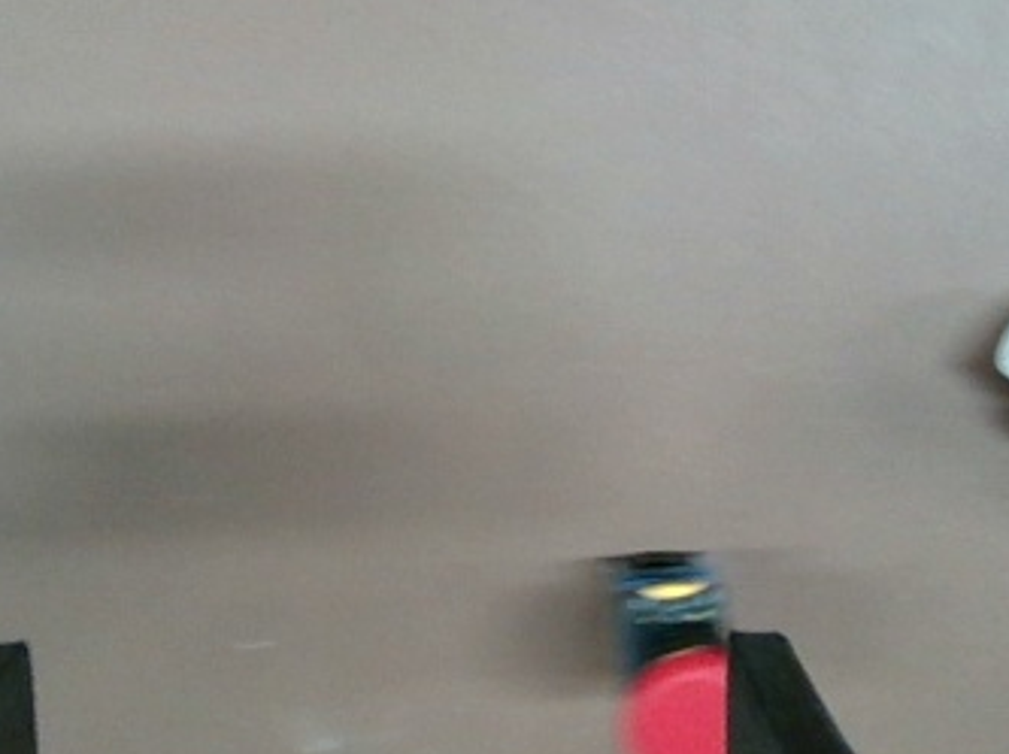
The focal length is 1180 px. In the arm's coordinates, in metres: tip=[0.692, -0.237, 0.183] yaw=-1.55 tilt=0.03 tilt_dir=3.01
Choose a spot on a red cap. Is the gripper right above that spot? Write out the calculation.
Red cap: at (677, 701)
Where the gripper would land: (430, 351)
Gap right in the image ≈ 0.062 m
Gap up in the image ≈ -0.073 m
Image right, in the arm's axes = (cos(yaw), sin(yaw)) = (cos(-1.55), sin(-1.55)) = (0.021, -1.000)
Image up, in the arm's axes = (-sin(yaw), cos(yaw)) = (1.000, 0.021)
Move = gap right × image right + gap up × image up = 0.062 × (0.021, -1.000) + (-0.073) × (1.000, 0.021) = (-0.072, -0.064) m
Target = tip + move = (0.692, -0.237) + (-0.072, -0.064) = (0.620, -0.301) m
Distance to move = √((-0.072)² + (-0.064)²) = 0.096 m
Lined up (within 0.02 m)? 0.096 ≥ 0.02, so no
